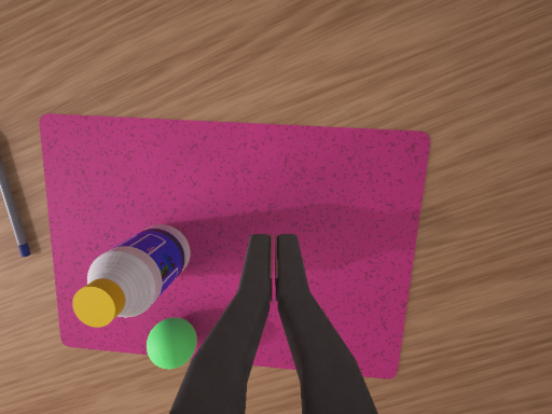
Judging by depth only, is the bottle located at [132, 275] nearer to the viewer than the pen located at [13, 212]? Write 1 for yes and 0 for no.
1
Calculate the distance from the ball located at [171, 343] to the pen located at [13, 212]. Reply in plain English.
About 0.207 m.
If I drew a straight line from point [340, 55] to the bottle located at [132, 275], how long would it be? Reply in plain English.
Straight line: 0.243 m.
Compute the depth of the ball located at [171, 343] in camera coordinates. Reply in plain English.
Depth: 0.306 m.
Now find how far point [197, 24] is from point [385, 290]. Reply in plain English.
That's roughly 0.298 m.
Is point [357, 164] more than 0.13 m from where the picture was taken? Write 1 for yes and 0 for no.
1
